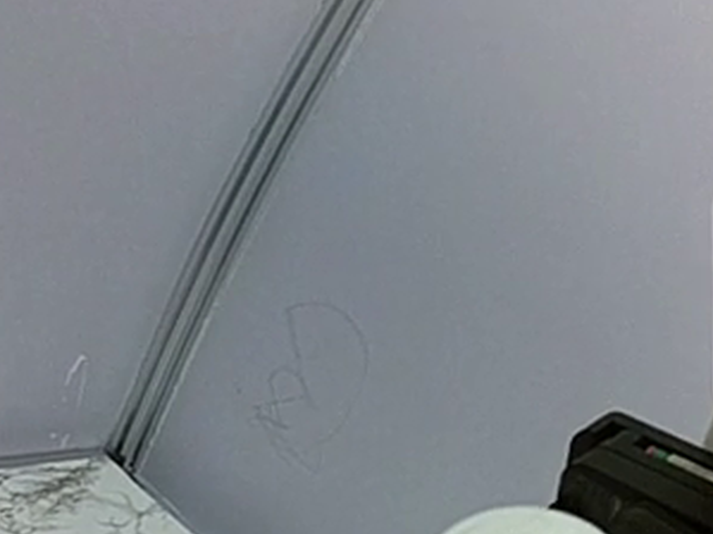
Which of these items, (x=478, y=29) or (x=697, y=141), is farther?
(x=478, y=29)

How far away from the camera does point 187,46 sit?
67.4 cm

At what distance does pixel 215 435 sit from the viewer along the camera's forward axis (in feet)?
2.638

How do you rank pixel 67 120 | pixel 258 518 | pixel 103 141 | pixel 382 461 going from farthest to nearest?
pixel 258 518 → pixel 382 461 → pixel 103 141 → pixel 67 120

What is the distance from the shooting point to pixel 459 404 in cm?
68.6

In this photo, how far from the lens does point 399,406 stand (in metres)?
0.712

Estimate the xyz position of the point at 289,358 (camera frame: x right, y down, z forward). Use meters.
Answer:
(-0.065, 0.088, 0.772)

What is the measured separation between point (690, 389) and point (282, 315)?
1.272 ft

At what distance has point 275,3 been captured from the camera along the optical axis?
73.4 cm

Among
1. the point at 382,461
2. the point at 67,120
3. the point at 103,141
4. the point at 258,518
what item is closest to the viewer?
the point at 67,120

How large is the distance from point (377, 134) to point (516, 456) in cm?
32.4

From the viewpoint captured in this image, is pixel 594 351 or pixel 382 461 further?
pixel 382 461

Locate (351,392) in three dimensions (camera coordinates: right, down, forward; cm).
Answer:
(-0.5, 11.5, 73.6)

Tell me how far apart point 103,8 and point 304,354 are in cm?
36.6

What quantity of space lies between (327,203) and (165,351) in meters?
0.229

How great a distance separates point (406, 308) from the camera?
2.364 ft

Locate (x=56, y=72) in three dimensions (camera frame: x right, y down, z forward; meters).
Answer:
(-0.231, -0.150, 0.579)

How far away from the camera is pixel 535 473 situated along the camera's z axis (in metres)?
0.645

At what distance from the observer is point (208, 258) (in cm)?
80.9

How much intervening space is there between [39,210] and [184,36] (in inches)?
7.43

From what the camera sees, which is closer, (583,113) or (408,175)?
(583,113)

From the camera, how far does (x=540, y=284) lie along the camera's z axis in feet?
2.183

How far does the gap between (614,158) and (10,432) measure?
0.593 meters
